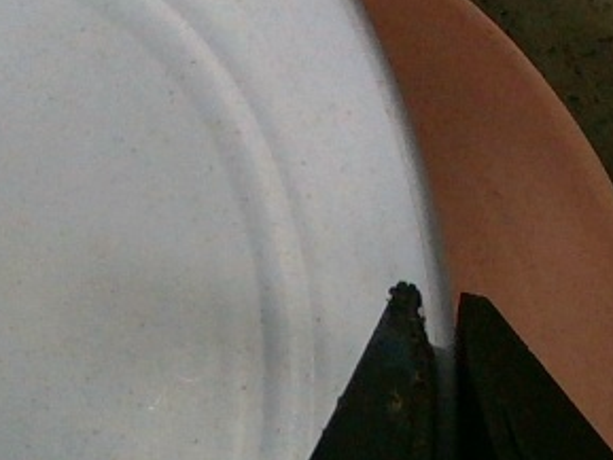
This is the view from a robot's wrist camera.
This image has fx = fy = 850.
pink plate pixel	<561, 232>
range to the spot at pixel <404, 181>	4.0 inches
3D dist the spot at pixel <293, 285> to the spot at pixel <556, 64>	3.4 inches
